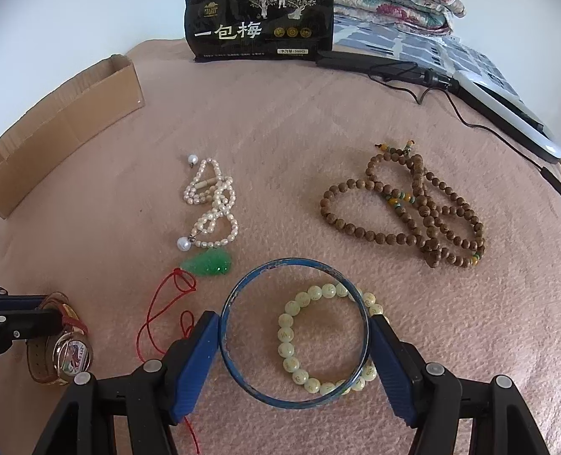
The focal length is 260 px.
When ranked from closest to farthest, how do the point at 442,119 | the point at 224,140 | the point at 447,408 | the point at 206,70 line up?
the point at 447,408 → the point at 224,140 → the point at 442,119 → the point at 206,70

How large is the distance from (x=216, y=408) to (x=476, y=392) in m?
0.113

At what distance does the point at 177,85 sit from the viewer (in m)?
0.306

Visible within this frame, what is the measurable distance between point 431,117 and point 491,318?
0.778 ft

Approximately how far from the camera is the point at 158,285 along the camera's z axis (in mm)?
139

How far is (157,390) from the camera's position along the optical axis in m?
0.062

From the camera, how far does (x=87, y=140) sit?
0.800 feet

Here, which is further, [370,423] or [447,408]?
[370,423]

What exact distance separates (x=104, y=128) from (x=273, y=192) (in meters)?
0.251

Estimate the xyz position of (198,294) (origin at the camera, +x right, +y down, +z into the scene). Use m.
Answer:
(-0.046, 0.037, 0.136)

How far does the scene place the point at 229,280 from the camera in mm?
141

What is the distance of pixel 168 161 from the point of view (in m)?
0.203

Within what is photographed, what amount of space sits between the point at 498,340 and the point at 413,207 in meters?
0.111

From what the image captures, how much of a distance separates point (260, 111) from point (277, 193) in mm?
116

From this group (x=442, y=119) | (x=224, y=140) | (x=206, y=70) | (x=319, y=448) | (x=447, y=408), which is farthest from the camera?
(x=206, y=70)

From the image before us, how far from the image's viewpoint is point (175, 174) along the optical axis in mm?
191

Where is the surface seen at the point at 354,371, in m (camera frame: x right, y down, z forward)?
(0.034, 0.066, 0.102)

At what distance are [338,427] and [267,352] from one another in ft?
0.174

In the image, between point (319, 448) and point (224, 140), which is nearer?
point (319, 448)

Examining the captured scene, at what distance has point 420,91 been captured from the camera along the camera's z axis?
0.293 metres

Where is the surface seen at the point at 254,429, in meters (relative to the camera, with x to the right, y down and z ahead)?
(-0.014, 0.095, 0.095)

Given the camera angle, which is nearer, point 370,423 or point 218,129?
point 370,423

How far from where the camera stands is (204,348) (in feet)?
0.302
